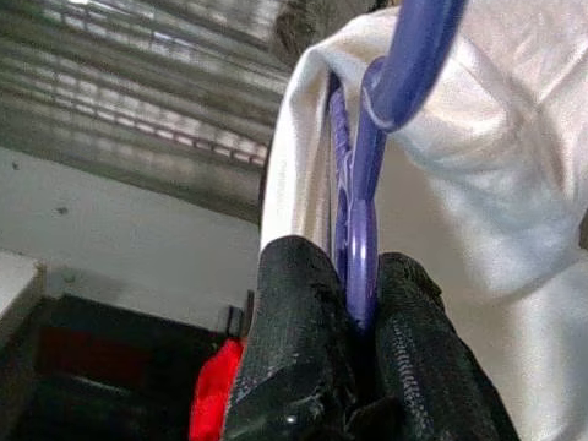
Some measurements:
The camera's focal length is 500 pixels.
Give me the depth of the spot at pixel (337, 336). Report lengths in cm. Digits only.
6.6
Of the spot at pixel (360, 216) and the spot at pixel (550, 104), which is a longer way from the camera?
spot at pixel (550, 104)
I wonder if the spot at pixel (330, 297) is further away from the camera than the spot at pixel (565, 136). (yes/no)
no
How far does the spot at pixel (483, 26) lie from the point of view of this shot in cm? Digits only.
21.8
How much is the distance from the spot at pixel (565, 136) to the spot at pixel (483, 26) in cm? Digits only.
6.3
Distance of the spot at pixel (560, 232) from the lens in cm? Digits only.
19.8
